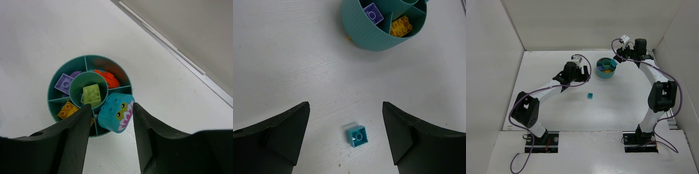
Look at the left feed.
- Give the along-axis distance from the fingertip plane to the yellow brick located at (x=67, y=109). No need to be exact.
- 6 cm.
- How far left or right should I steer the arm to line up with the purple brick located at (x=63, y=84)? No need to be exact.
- Left 9 cm.
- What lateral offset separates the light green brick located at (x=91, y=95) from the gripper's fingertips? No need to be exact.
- Left 4 cm.
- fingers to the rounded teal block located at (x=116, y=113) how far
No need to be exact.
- 6 cm.
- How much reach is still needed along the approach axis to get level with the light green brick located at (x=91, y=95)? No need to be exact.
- 8 cm.
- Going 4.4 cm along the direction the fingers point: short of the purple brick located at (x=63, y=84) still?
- Yes.
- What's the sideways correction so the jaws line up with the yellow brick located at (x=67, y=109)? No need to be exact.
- Left 9 cm.
